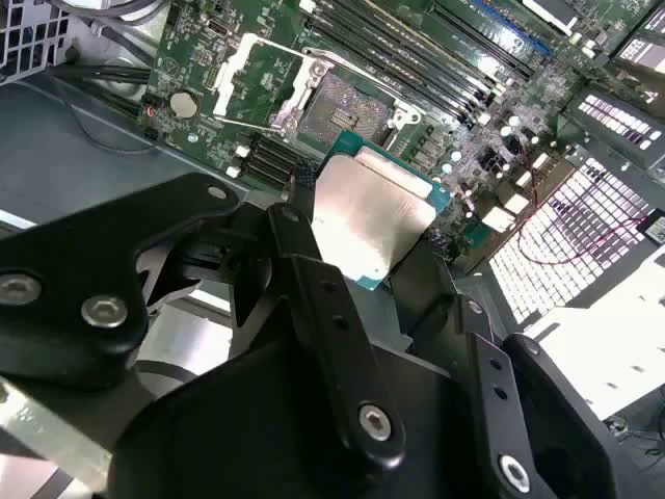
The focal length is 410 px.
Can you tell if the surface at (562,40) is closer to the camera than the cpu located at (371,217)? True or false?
false
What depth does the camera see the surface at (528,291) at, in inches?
Close to 12 inches.
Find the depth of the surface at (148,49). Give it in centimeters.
Close to 31 centimeters.
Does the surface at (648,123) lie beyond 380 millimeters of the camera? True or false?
false
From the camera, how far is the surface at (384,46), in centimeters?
Close to 29 centimeters.
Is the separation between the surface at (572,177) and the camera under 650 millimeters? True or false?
true
